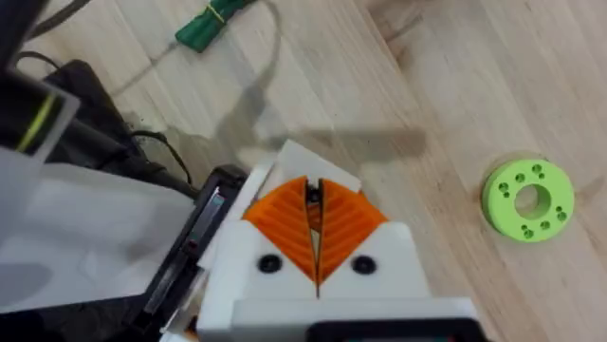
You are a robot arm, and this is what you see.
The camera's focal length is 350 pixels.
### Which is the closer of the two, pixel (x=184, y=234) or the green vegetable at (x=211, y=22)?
pixel (x=184, y=234)

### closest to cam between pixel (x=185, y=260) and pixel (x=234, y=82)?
pixel (x=185, y=260)

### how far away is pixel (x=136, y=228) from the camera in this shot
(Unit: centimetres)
about 16.8 centimeters

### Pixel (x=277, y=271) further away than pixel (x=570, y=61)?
no

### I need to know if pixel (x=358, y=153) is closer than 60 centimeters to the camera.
yes

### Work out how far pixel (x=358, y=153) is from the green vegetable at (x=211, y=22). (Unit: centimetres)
about 20.5 centimeters

